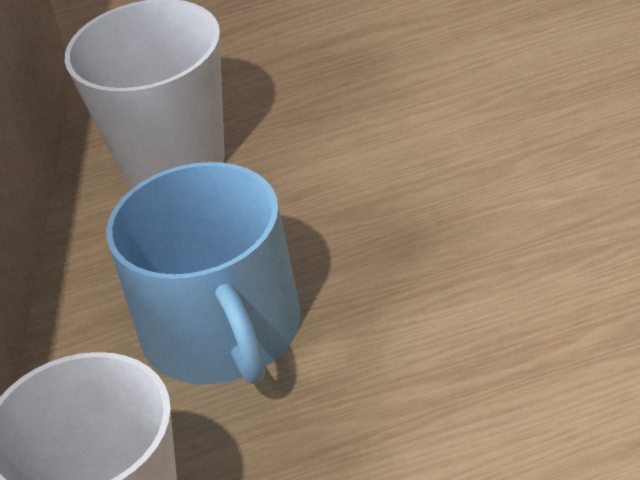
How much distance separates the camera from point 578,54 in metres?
0.958

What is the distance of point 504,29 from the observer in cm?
99.0

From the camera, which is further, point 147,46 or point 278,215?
point 147,46

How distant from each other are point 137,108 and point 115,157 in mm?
61

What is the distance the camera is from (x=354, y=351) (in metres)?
0.794

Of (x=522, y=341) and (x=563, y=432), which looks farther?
(x=522, y=341)

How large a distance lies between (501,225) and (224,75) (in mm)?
243

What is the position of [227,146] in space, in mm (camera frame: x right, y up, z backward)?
(-57, 58, -939)

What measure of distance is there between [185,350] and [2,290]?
0.108 metres

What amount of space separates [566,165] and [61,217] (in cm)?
30.2

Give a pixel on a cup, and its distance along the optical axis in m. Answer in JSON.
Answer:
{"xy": [158, 110], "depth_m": 0.856}

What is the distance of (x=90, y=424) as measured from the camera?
715 millimetres

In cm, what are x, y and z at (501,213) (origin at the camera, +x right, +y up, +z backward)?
(10.3, 1.5, -85.7)

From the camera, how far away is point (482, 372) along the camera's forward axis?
770 mm

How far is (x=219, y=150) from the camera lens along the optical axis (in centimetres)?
91.4

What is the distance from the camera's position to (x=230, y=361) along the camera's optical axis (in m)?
0.781

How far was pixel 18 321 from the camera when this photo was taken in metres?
0.828

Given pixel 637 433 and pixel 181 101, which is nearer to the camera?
pixel 637 433
